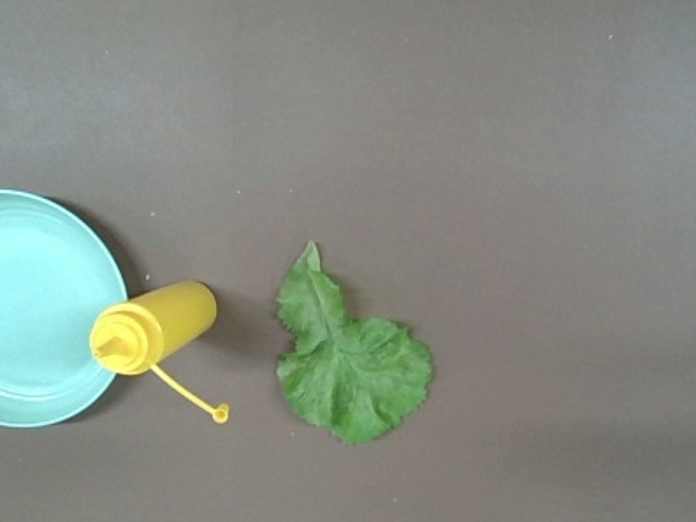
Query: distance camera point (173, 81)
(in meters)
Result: 0.561
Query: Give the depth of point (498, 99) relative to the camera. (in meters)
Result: 0.543
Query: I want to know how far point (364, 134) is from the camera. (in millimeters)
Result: 554
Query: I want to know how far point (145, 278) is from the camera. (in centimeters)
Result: 57.9
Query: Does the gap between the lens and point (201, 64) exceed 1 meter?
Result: no
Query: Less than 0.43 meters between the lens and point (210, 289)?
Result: no
